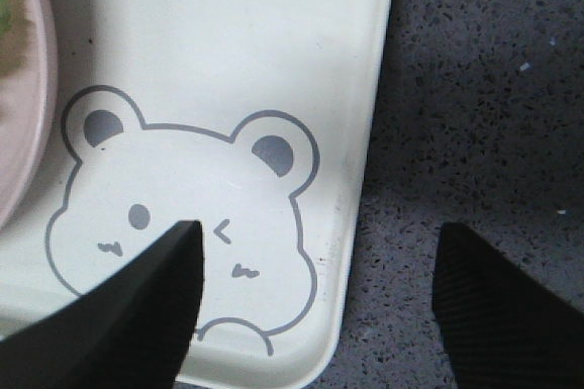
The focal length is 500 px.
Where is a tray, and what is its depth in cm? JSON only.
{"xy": [220, 30], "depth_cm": 18.8}
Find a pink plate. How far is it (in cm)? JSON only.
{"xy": [27, 71], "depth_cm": 20.1}
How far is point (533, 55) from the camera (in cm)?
17.1
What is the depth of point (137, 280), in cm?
8.7
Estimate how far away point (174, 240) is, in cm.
10.3
